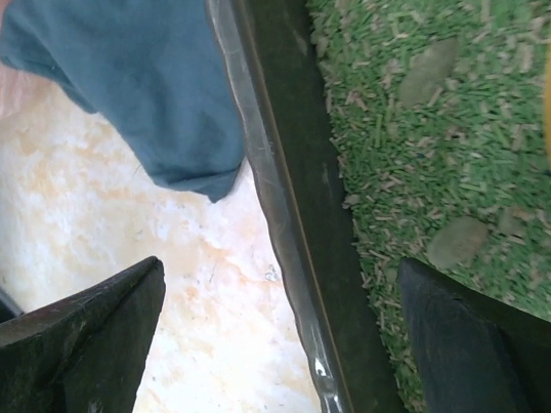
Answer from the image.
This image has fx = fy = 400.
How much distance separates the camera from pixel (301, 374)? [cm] About 27.6 cm.
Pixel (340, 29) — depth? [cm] Estimated at 17.5 cm.
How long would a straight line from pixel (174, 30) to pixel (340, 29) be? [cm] ~11.0 cm
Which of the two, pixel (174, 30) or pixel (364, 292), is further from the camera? Pixel (174, 30) is more distant.
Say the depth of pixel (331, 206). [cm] Estimated at 17.6 cm.
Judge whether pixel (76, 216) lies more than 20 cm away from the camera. Yes.
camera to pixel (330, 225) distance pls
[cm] Somewhere near 16.9 cm.
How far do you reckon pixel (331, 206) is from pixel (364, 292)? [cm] Best guess: 5.1 cm.
